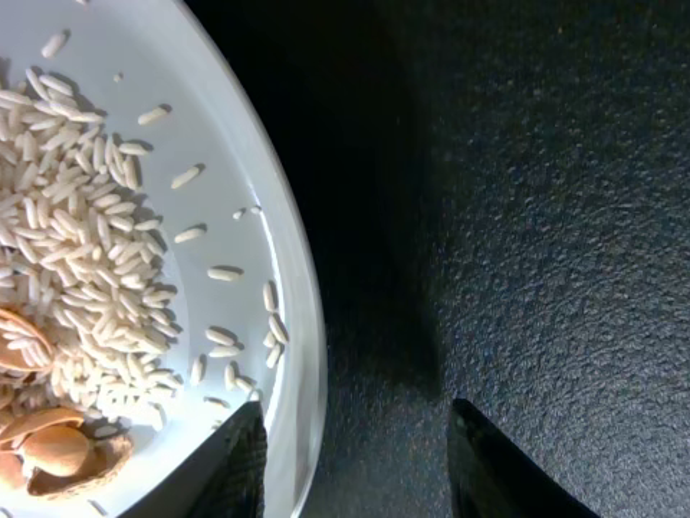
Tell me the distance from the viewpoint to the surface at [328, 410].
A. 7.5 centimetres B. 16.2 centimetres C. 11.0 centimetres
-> C. 11.0 centimetres
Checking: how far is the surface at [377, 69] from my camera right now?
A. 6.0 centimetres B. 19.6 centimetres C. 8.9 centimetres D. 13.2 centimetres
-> C. 8.9 centimetres
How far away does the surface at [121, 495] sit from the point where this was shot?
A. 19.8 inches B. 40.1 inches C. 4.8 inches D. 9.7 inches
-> C. 4.8 inches
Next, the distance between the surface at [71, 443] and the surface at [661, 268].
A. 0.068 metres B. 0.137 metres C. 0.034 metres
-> B. 0.137 metres
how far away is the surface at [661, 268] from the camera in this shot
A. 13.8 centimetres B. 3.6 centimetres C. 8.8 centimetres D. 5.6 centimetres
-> C. 8.8 centimetres
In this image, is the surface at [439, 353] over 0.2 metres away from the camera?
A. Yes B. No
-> B. No
